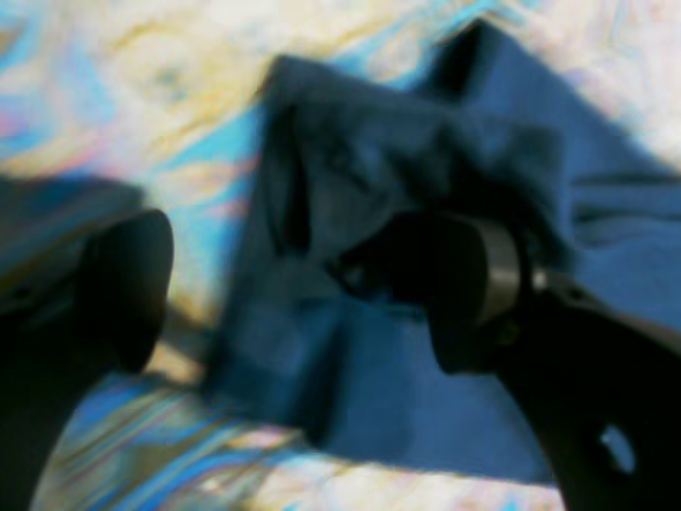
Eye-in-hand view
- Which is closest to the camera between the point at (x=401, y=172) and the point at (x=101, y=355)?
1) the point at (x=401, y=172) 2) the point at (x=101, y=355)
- 2
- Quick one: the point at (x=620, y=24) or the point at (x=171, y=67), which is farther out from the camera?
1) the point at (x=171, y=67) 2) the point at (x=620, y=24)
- 2
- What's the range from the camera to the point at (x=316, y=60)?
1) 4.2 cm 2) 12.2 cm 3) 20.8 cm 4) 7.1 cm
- 2
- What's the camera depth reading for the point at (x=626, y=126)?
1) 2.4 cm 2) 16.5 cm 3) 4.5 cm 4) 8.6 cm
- 2
